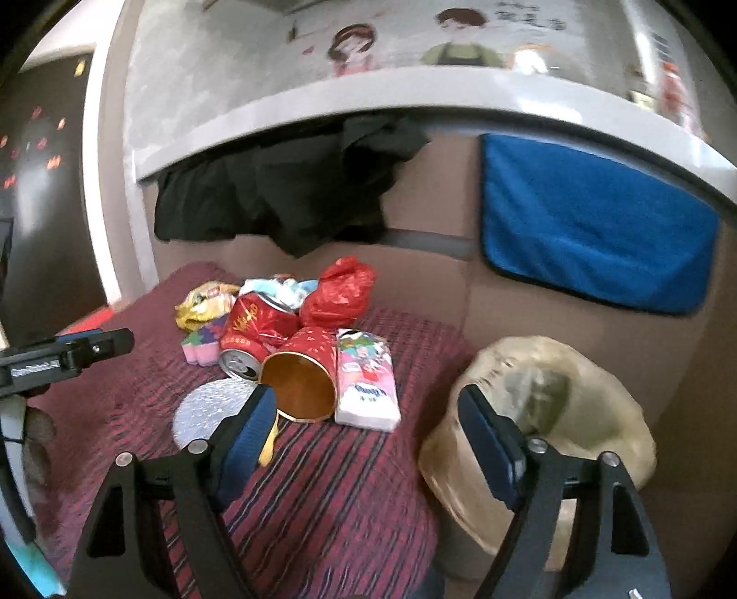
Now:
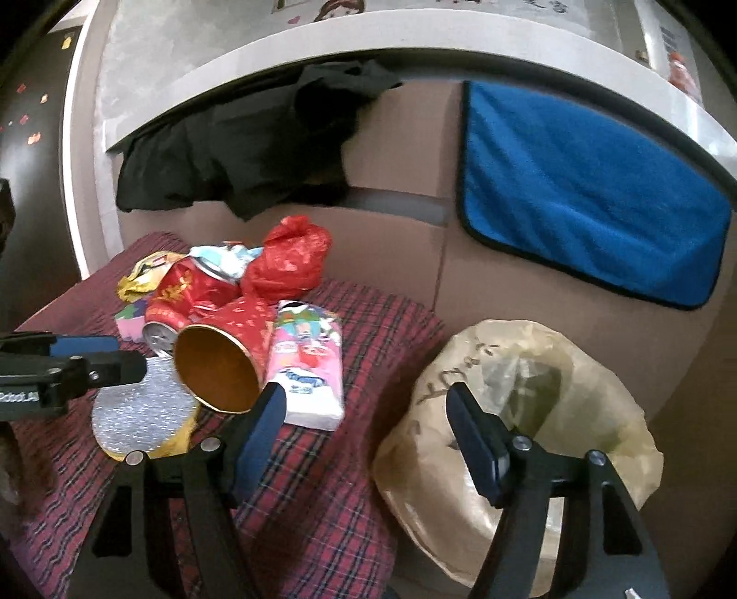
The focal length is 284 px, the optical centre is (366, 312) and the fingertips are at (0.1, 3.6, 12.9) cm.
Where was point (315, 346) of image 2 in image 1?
[373, 365]
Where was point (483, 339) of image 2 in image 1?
[504, 353]
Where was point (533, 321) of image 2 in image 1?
[544, 336]
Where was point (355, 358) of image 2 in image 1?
[403, 373]
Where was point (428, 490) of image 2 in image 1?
[467, 475]
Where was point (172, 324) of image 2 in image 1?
[249, 351]
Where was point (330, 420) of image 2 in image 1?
[389, 422]
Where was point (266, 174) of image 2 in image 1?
[314, 217]
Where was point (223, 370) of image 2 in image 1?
[301, 387]
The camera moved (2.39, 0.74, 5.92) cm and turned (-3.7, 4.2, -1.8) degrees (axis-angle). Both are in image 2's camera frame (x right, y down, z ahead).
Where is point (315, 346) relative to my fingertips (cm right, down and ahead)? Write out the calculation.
In image 1: (373, 365)
Lens distortion: small
With the camera's turn undone = (373, 365) rotated by (3.7, -4.2, 1.8) degrees = (351, 346)
Disparity in x = 351 − 315 = 36 px
Pixels from centre = 351 − 366 = -15 px
Depth = (focal length × move right − pixels from centre × move ahead) ÷ disparity = (284 × 2.39 − (-15) × 5.92) ÷ 36 = (678.76 − (-88.8)) ÷ 36 = 767.56 ÷ 36 = 21.3 cm
Right of the camera = (x − centre x) × depth ÷ focal length = (315 − 366) × 21.3 ÷ 284 = -3.8 cm
Down from the camera = (y − centre y) × depth ÷ focal length = (346 − 312) × 21.3 ÷ 284 = 2.6 cm
Offset = (right, down, depth) − fingertips = (-3.8, 2.6, 21.3) − (0.1, 3.6, 12.9) = (-3.9, -1.0, 8.4) cm
Between the fingers? no
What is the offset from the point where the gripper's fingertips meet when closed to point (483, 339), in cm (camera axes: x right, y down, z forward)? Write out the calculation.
In image 1: (504, 353)
Lens distortion: small
With the camera's turn undone = (504, 353) rotated by (3.7, -4.2, 1.8) degrees = (477, 337)
Disparity in x = 477 − 483 = -6 px, too small to triangulate
Depth ≈ 24.9 cm
Right of the camera ≈ 11.0 cm
Down from the camera ≈ 2.5 cm
Offset = (right, down, depth) − fingertips = (11.0, 2.5, 24.9) − (0.1, 3.6, 12.9) = (10.9, -1.1, 12.0) cm
Between the fingers? no
